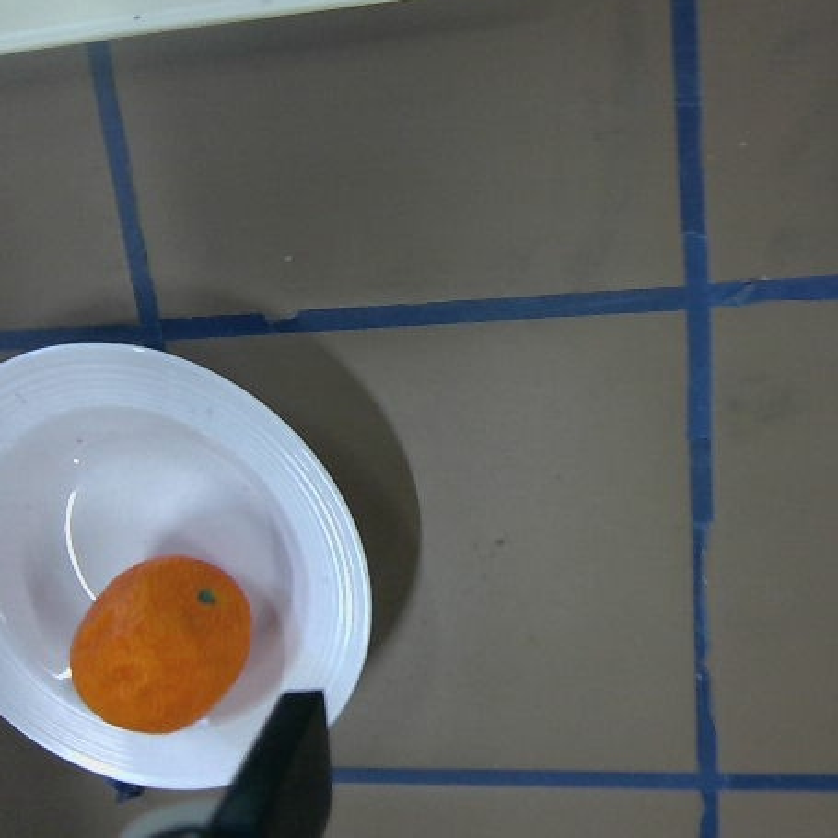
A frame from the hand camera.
- To move the round plate near x=83, y=461 to the centre of the picture, should it be slid left or right?
- right
- From the camera's view, if the gripper moved a little rightward, would the space between it and the orange near x=161, y=643 get larger or smaller?
- larger
